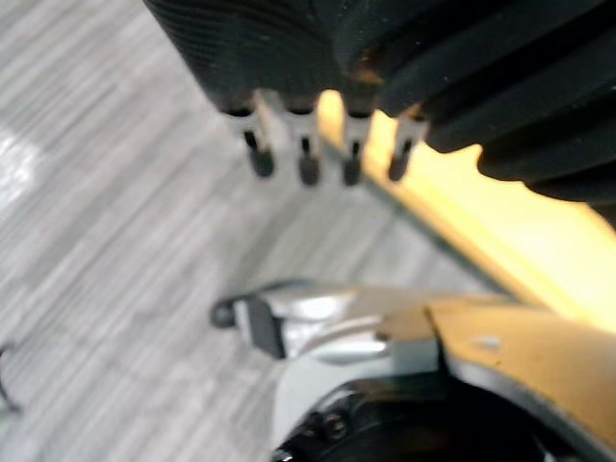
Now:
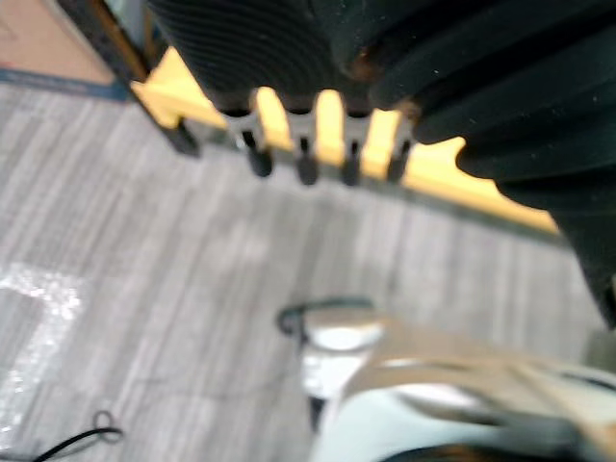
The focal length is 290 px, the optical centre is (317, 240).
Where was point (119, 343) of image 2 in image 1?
[40, 233]
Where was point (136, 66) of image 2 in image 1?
out of view
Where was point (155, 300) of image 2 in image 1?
[92, 204]
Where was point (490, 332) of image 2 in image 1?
hidden
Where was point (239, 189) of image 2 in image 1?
[222, 123]
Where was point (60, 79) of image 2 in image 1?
out of view
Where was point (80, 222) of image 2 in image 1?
[40, 93]
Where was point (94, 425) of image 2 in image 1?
out of view
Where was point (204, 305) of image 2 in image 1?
[142, 228]
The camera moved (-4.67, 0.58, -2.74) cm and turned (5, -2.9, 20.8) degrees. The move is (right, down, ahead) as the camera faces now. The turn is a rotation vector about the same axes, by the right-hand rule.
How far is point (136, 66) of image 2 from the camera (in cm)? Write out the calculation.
In image 1: out of view, so can't triangulate
Depth by eye: about 38.6 cm
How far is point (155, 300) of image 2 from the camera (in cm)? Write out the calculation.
In image 1: (92, 204)
Lens distortion: small
With the camera's turn undone = (92, 204) rotated by (-5, 2.9, -20.8) degrees = (120, 307)
Parallax in x = 120 - 155 = -35 px
Pixels from centre = 120 - 317 = -197 px
Depth = (focal length * move right - pixels from centre * move ahead) / parallax = (290 * (-4.67) - (-197) * (-2.74)) / (-35) = (-1354.3 - 539.78) / (-35) = -1894.08 / (-35) = 54.1 cm
